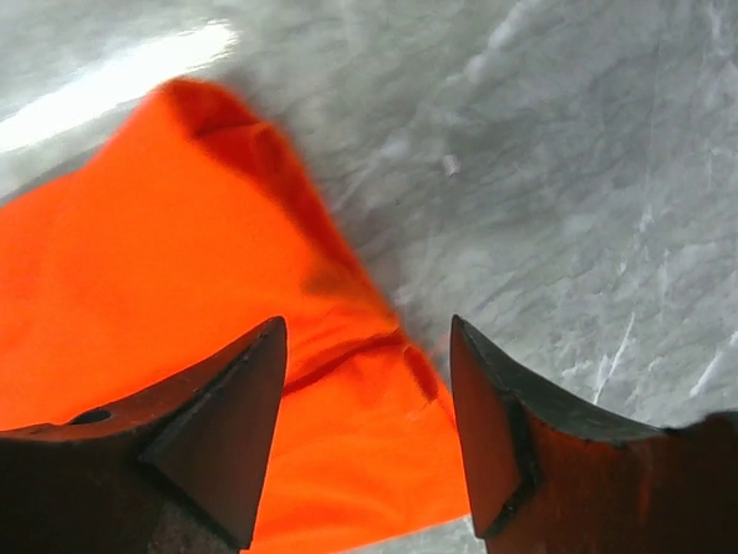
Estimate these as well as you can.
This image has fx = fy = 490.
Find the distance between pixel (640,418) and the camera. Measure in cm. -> Approximately 22.2 centimeters
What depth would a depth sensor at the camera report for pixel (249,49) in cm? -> Approximately 14.9 centimeters
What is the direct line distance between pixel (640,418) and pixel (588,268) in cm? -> Approximately 8.8 centimeters
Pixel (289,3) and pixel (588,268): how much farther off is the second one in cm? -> Approximately 4.2 centimeters
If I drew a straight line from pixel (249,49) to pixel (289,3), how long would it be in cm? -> Approximately 1.8 centimeters
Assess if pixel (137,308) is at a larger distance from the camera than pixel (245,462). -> Yep
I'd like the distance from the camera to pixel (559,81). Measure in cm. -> Approximately 15.4 centimeters
